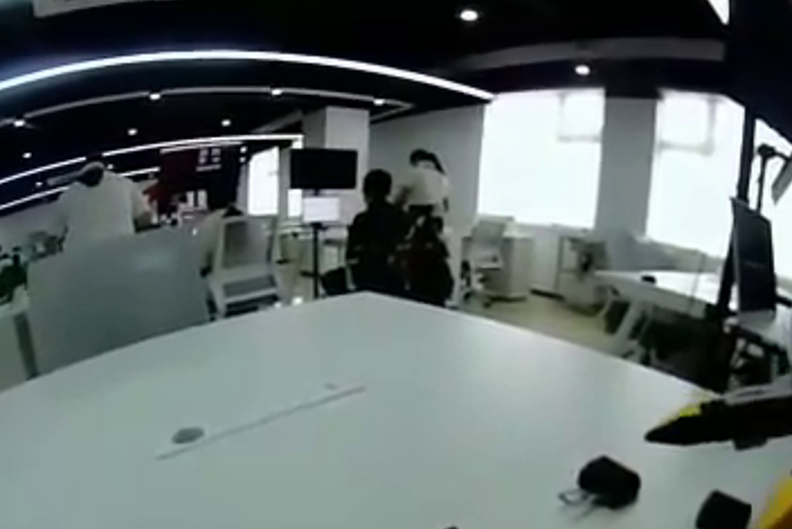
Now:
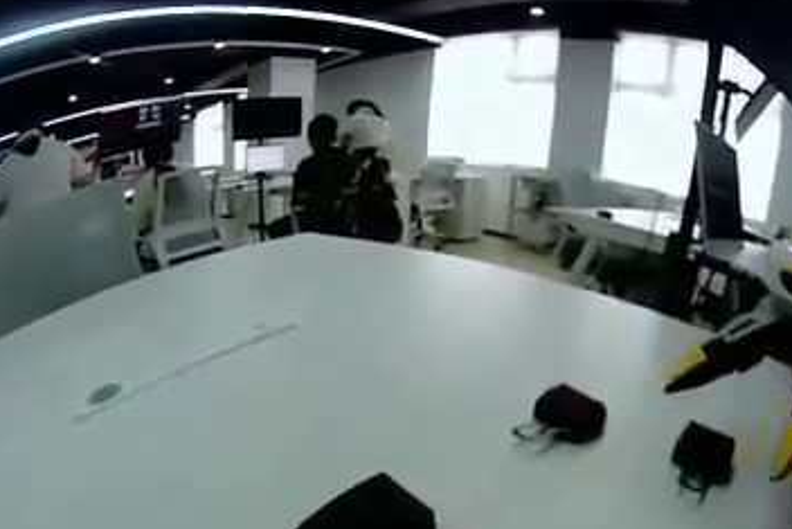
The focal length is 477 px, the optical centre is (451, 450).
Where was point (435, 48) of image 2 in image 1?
[485, 104]
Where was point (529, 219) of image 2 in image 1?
[576, 279]
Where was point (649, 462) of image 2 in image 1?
[675, 527]
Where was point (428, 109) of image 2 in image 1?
[478, 165]
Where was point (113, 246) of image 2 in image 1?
[175, 288]
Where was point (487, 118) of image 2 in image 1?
[534, 176]
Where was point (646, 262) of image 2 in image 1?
[688, 327]
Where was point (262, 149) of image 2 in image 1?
[317, 200]
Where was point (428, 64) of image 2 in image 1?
[478, 119]
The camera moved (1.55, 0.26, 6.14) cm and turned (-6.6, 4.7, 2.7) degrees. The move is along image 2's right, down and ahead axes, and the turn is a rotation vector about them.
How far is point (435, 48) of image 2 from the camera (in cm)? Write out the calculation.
Match in image 1: (485, 104)
Lens distortion: too large to triangulate
Estimated depth ≈ 395.8 cm
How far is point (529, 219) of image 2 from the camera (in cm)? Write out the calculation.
Match in image 1: (576, 279)
Lens distortion: too large to triangulate
Estimated depth ≈ 405.2 cm
